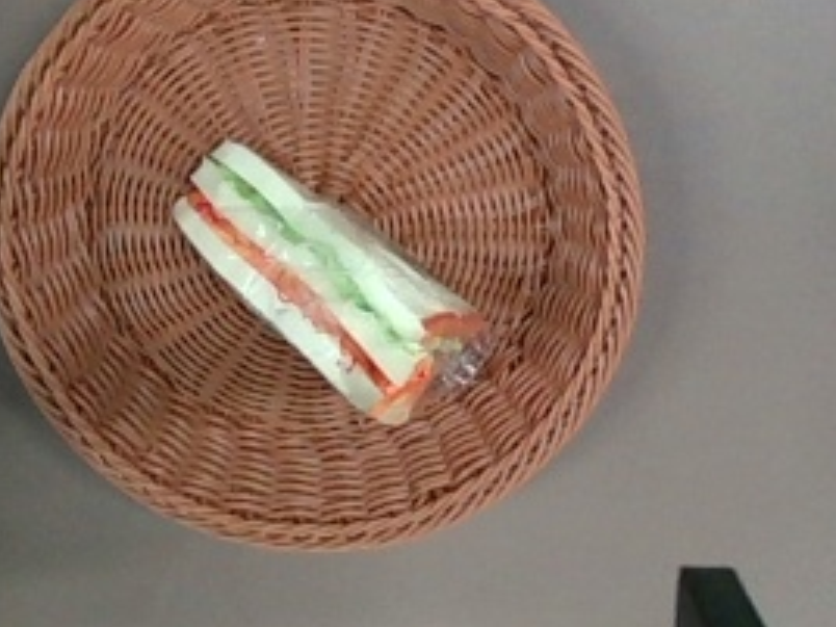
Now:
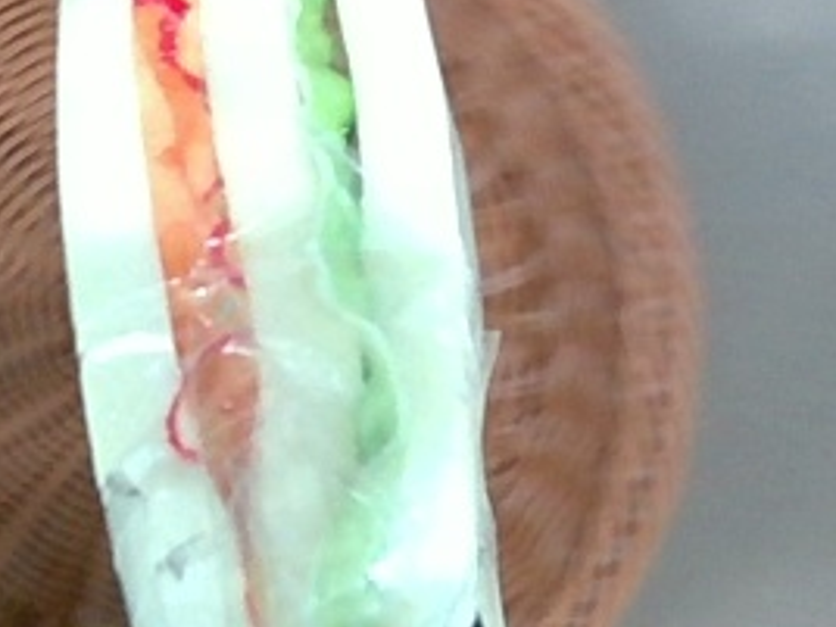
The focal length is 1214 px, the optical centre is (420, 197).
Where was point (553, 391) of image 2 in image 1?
[557, 270]
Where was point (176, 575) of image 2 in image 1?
moved
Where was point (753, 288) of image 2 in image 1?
[677, 202]
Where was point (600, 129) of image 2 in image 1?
[592, 124]
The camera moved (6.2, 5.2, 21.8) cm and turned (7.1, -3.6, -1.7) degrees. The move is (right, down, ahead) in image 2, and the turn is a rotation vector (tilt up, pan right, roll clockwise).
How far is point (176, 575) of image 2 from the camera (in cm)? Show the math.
Match in image 1: it moved, so can't triangulate
Depth by eye ≈ 13.0 cm
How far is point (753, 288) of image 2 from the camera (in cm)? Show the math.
Match in image 1: (677, 202)
Lens distortion: small
Corrected for the turn = (677, 202) rotated by (-7.1, 3.6, 1.7) degrees = (758, 364)
Parallax in y = 364 - 288 = 76 px
Pixels from centre = 364 - 197 = 167 px
Depth = (focal length · move down - pixels from centre · move ahead) / parallax = (1214 · 5.2 - 167 · 21.8) / 76 = (6312.8 - 3640.6) / 76 = 2672.2 / 76 = 35.2 cm
